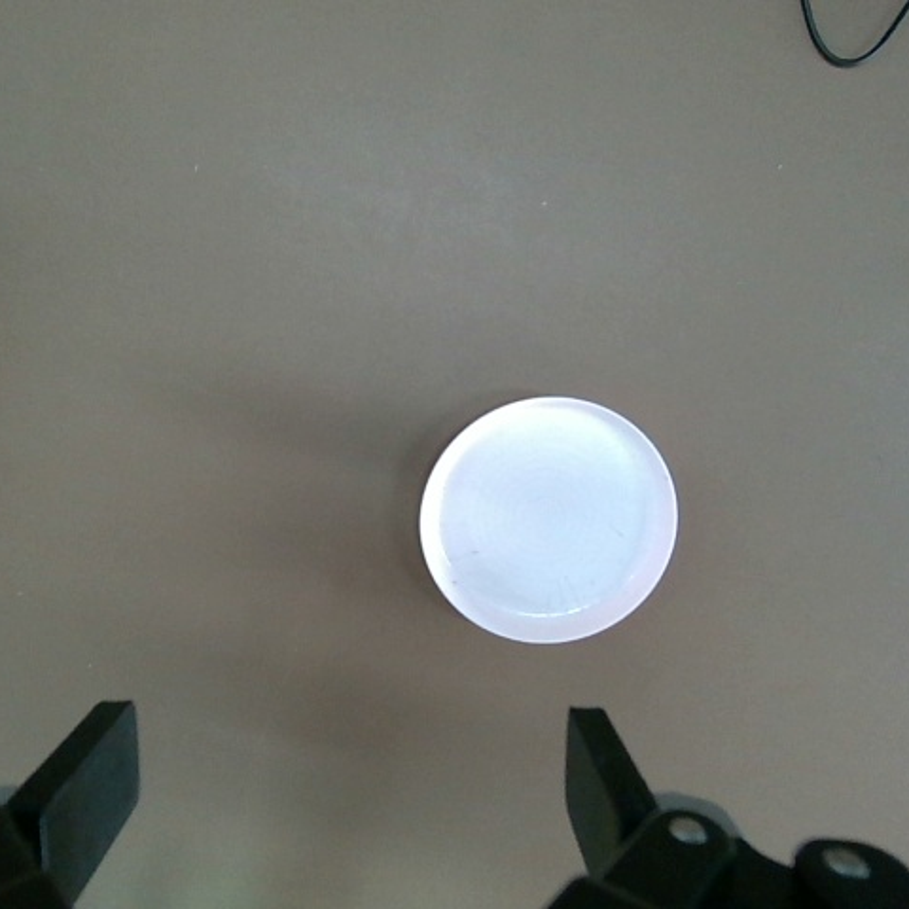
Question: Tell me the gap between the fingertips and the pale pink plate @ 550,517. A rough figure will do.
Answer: About 397 millimeters

